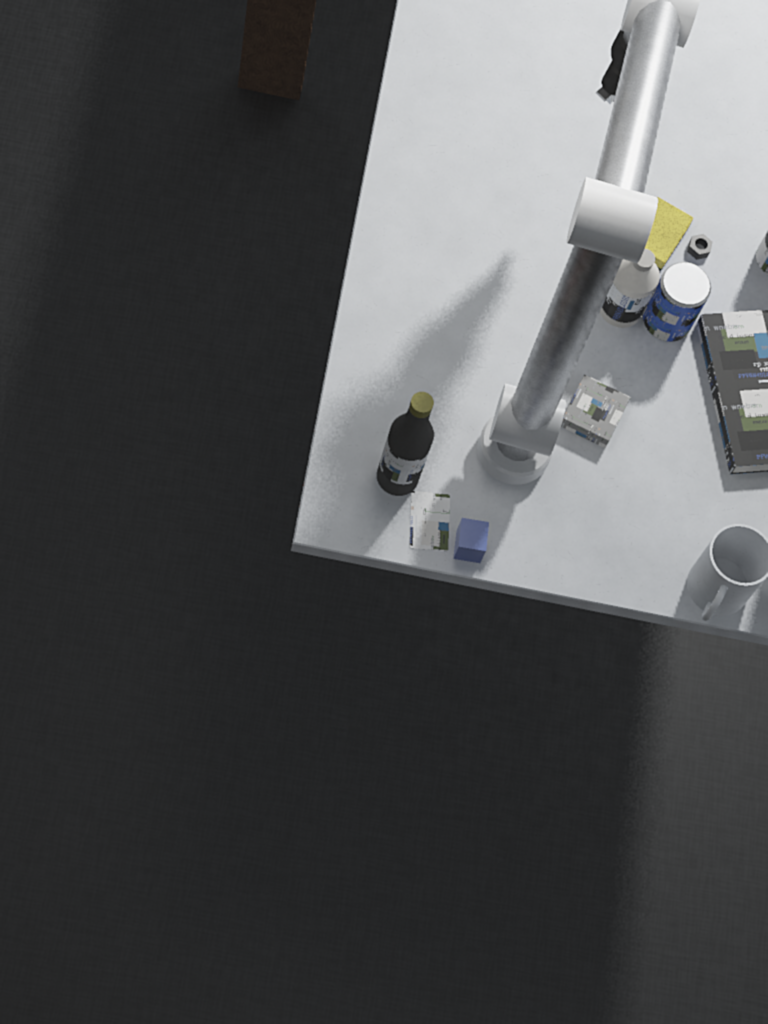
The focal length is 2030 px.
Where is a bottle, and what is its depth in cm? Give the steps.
Location: (407, 447)
Edges: (387, 436), (429, 450)
Span in pixels = √((429 − 387)² + (450 − 436)²) = 44 px
Physical span ≈ 5.8 cm
Distance = focal length × physical span ÷ span in pixels = 2030 × 5.8 ÷ 44 = 267.6 cm
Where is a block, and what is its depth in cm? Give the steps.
Location: (471, 540)
Edges: (468, 561), (473, 519)
Span in pixels = √((473 − 468)² + (561 − 519)²) = 42 px
Physical span ≈ 5.9 cm
Distance = focal length × physical span ÷ span in pixels = 2030 × 5.9 ÷ 42 = 285.2 cm
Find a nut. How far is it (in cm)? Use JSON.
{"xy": [701, 241], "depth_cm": 303.1}
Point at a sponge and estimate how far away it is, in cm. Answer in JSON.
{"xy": [667, 231], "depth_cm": 301.1}
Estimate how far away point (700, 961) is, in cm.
355.5
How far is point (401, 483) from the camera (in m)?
2.767
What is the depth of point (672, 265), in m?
2.888
